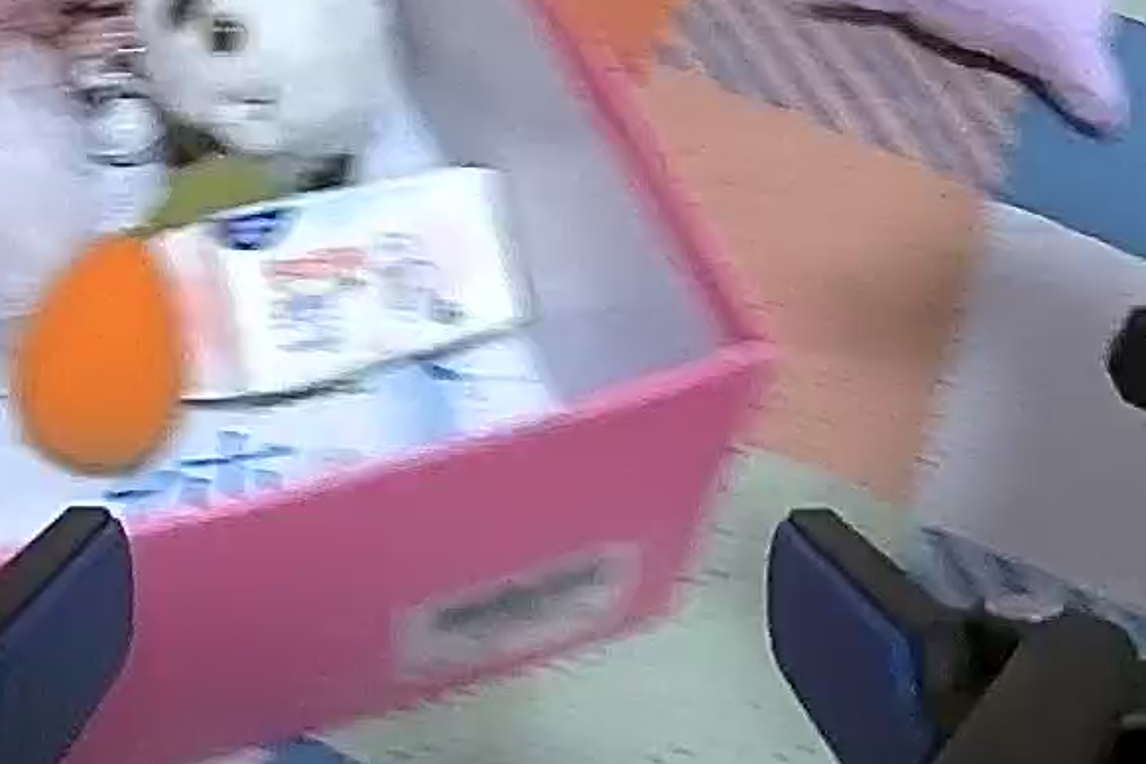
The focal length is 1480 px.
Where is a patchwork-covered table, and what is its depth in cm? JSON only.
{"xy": [617, 753], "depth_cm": 31.4}
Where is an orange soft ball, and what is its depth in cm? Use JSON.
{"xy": [105, 359], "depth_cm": 32.0}
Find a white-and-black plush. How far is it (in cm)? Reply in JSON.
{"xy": [266, 34], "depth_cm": 37.3}
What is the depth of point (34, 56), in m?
0.38
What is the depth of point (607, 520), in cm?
27.8
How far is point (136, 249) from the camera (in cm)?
33.3
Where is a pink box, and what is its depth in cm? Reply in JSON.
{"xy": [341, 556], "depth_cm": 25.1}
